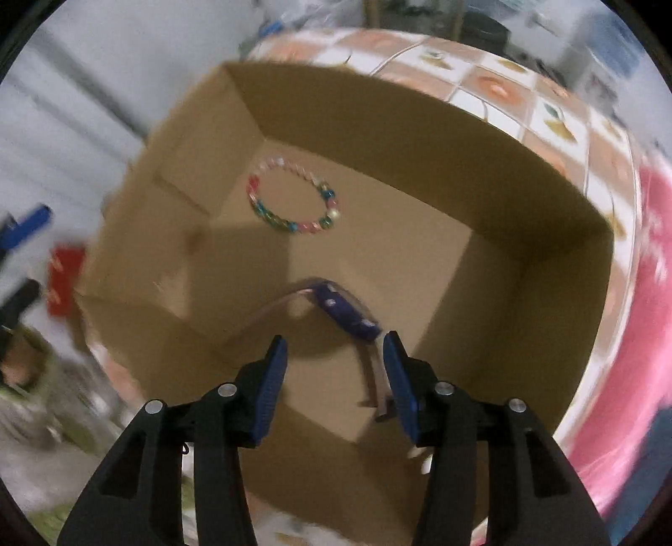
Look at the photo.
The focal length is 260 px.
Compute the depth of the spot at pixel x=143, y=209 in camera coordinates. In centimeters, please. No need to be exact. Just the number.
15
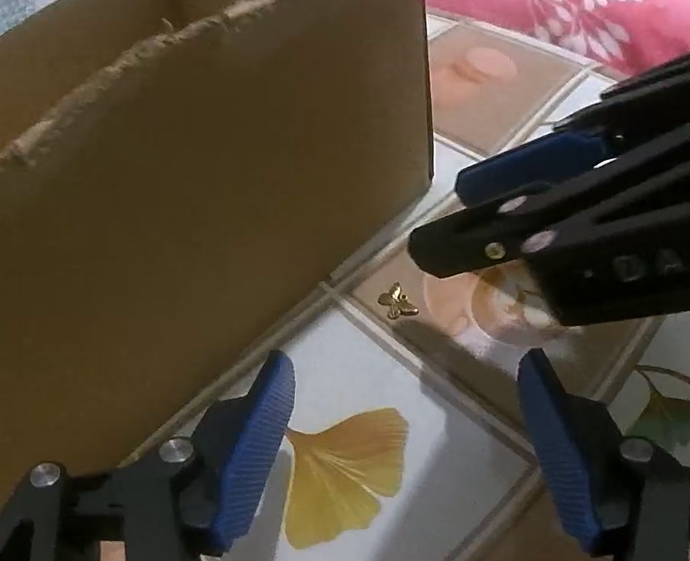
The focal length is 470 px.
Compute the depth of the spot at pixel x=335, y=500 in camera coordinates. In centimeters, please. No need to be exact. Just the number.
13
